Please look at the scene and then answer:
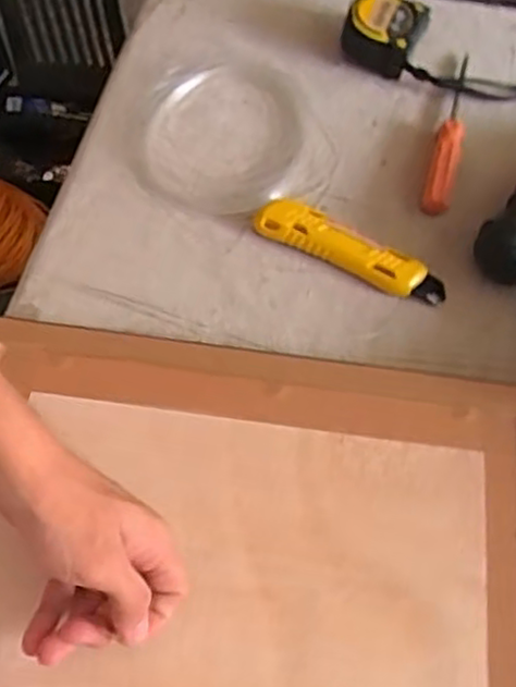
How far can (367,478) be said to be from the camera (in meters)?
0.470

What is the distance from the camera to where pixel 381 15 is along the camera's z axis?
62.5 cm

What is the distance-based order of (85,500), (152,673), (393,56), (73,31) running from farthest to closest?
(73,31) → (393,56) → (152,673) → (85,500)

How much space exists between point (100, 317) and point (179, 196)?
0.115 meters

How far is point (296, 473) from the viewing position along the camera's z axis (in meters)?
0.469

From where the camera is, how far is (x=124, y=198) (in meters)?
0.580

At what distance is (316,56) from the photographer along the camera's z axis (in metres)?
0.645

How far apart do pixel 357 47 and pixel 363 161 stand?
0.374ft

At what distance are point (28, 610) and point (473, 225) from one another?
15.41 inches

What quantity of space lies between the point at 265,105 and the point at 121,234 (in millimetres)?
175

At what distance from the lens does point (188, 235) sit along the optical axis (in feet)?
1.849

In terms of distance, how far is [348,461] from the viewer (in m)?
0.475

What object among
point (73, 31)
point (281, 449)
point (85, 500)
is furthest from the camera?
point (73, 31)

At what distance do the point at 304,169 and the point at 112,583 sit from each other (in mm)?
358

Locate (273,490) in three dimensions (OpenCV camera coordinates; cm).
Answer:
(1.0, 8.8, 46.0)

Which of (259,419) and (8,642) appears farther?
(259,419)

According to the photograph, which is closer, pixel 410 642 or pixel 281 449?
pixel 410 642

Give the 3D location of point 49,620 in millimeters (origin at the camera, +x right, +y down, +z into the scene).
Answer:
(-110, 145, 411)

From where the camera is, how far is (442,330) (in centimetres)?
52.0

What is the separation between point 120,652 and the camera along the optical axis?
0.417 m

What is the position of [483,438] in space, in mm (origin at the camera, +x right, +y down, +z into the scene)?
(144, 60, 478)

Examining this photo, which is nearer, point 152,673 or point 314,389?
point 152,673

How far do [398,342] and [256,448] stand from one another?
0.409ft
